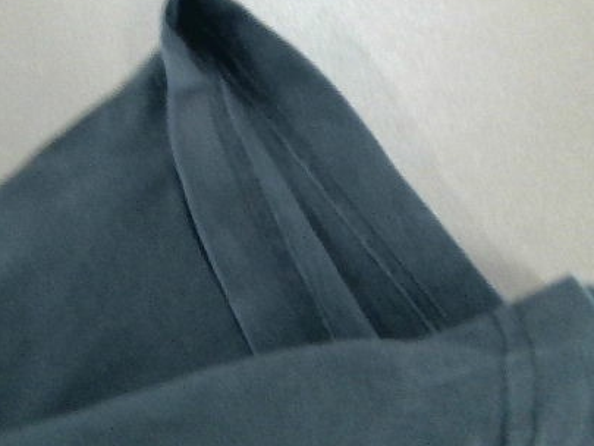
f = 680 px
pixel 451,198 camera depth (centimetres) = 21
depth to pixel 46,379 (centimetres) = 19
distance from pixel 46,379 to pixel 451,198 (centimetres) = 13
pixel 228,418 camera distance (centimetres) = 16
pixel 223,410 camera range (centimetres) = 16
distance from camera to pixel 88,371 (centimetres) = 19
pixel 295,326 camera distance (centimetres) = 19
